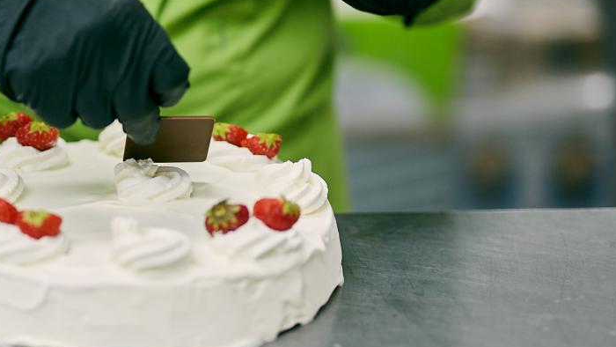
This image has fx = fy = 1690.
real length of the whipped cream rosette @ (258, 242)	55 mm.
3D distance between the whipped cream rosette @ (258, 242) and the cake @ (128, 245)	81 mm.
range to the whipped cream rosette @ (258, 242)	1027 mm.
